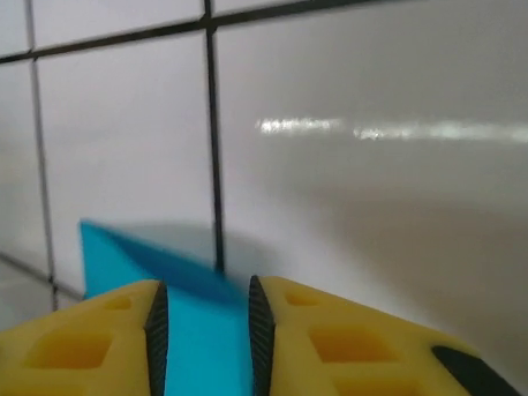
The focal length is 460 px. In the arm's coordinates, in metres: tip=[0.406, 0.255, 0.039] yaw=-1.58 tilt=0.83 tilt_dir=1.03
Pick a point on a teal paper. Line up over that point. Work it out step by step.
Teal paper: pixel (208, 370)
Where the gripper would land: (287, 263)
Gap right in the image ≈ -0.027 m
Gap up in the image ≈ -0.038 m
Image right, in the arm's axes = (cos(yaw), sin(yaw)) = (cos(-1.58), sin(-1.58)) = (-0.009, -1.000)
Image up, in the arm's axes = (-sin(yaw), cos(yaw)) = (1.000, -0.009)
Move = gap right * image right + gap up * image up = -0.027 * (-0.009, -1.000) + (-0.038) * (1.000, -0.009) = (-0.038, 0.027) m
Target = tip + move = (0.406, 0.255) + (-0.038, 0.027) = (0.368, 0.282) m
Distance to move = sqrt((-0.038)^2 + 0.027^2) = 0.047 m
Lined up before moving (within 0.02 m)? 0.047 >= 0.02, so no
